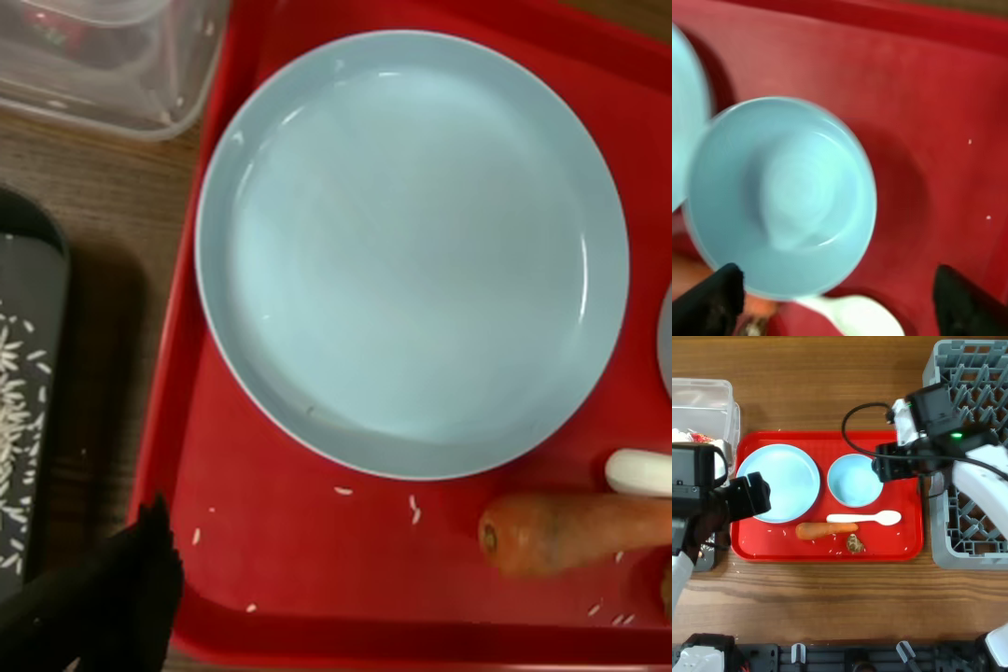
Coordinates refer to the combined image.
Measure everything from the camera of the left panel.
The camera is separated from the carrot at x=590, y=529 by 9.6 in.
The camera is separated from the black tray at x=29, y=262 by 9.7 in.
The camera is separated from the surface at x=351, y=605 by 10.2 in.
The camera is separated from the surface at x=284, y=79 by 9.6 in.
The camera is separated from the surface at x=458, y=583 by 10.5 in.
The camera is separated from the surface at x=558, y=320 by 10.6 in.
